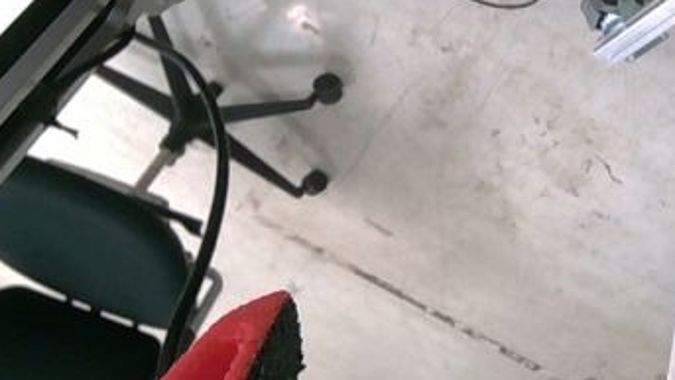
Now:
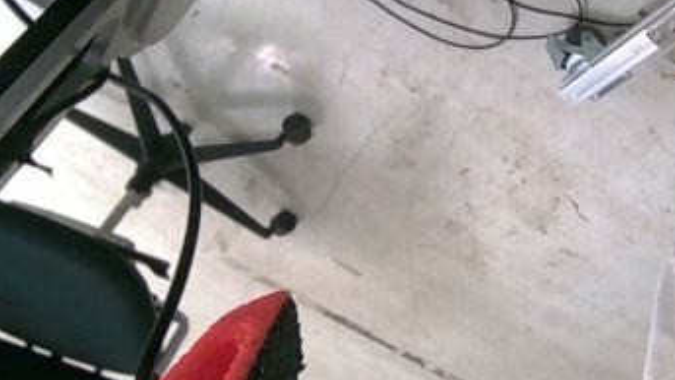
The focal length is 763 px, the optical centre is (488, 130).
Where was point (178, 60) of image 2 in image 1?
[208, 18]
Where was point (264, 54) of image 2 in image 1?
[295, 12]
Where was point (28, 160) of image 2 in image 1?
[53, 122]
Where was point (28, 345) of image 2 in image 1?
[68, 299]
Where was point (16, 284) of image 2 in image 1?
[55, 240]
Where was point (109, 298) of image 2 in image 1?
[143, 255]
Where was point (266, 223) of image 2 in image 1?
[297, 182]
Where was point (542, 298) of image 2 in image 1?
[572, 260]
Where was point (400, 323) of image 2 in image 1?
[430, 283]
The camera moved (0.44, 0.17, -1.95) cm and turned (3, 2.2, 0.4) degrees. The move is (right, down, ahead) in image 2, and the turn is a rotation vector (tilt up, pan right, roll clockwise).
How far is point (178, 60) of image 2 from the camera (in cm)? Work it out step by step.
Match in image 1: (208, 18)
Lens distortion: small
Without the rotation = (208, 18) rotated by (-3, -2.2, -0.4) degrees = (175, 59)
Parallax in x = 175 - 178 = -3 px, too small to triangulate
Depth by eye ≈ 179.6 cm
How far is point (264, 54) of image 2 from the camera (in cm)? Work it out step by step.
Match in image 1: (295, 12)
Lens distortion: small
Without the rotation = (295, 12) rotated by (-3, -2.2, -0.4) degrees = (264, 53)
Parallax in y = 53 - 54 = -1 px, too small to triangulate
Depth by eye ≈ 168.4 cm
